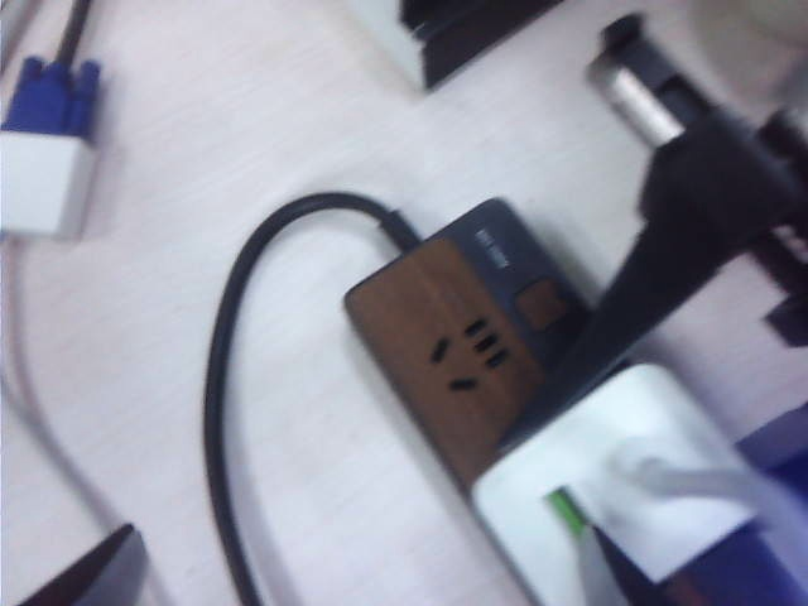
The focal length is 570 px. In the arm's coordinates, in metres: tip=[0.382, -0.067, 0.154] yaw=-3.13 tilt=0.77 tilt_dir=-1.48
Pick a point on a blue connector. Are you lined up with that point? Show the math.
Blue connector: at (51, 101)
Where the gripper would land if it went straight down: (409, 491)
Offset right in the picture: about -0.148 m
Offset up in the picture: about 0.148 m
Picture right, in the arm's axes = (cos(yaw), sin(yaw)) = (cos(-3.13), sin(-3.13)) = (-1.000, -0.012)
Picture up, in the arm's axes = (-sin(yaw), cos(yaw)) = (0.012, -1.000)
Move = offset right * picture right + offset up * picture up = -0.148 * (-1.000, -0.012) + 0.148 * (0.012, -1.000) = (0.150, -0.146) m
New position = tip + move = (0.382, -0.067) + (0.150, -0.146) = (0.532, -0.213) m
Length of the move = sqrt(0.150^2 + (-0.146)^2) = 0.209 m
Lined up (within 0.02 m)? 0.209 >= 0.02, so no
